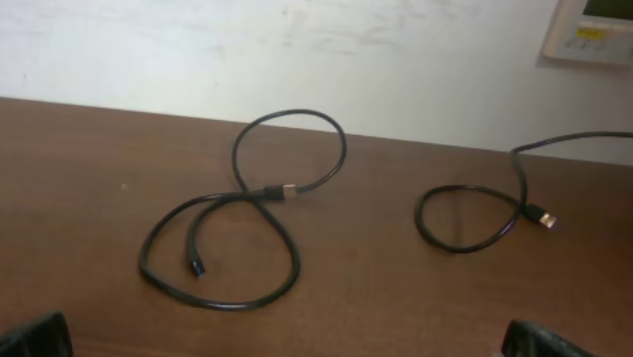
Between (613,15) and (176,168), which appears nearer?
(176,168)

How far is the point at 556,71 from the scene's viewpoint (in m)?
0.602

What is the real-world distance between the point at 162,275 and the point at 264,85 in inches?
12.94

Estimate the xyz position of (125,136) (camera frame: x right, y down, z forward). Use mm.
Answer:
(-240, -52, 541)

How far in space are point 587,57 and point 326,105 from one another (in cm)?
34.0

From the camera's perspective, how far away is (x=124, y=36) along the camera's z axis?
556 millimetres

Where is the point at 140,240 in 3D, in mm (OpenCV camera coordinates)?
(-154, 54, 377)

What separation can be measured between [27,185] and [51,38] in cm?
23.7

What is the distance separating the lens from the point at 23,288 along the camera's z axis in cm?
31.0

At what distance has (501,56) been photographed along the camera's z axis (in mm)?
590

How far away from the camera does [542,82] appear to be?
1.997 feet

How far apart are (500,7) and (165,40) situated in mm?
423

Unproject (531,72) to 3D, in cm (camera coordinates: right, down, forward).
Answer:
(28.4, -14.0, 60.2)

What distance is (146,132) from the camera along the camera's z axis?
0.560m

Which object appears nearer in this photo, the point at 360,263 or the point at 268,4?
the point at 360,263

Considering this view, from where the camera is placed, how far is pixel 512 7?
55.9 cm

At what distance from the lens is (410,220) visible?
468 millimetres

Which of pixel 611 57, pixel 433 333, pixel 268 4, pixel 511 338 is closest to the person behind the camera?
pixel 511 338

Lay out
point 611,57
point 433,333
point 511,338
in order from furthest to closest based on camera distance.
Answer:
point 611,57
point 433,333
point 511,338

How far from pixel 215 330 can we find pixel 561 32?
543 mm

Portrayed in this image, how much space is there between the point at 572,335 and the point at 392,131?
0.354 m

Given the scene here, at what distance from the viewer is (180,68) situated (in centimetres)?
58.0

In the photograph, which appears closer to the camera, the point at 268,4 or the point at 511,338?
the point at 511,338
